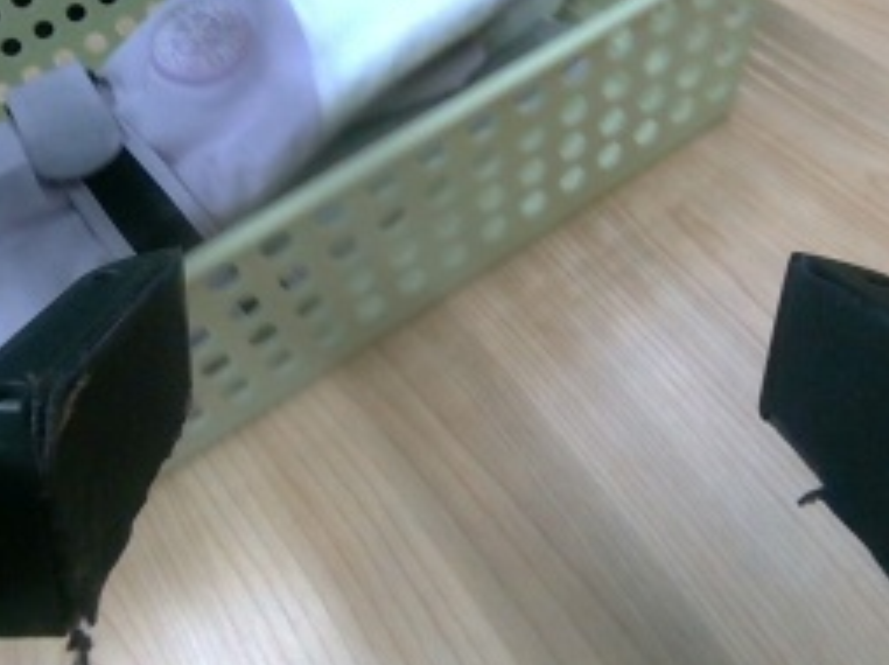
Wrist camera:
The basket at column 379, row 236 sits, compared with the round embossed badge, to the right in the photo.
The answer for where the round embossed badge is vertically in the image relative to the basket at column 379, row 236 is up.
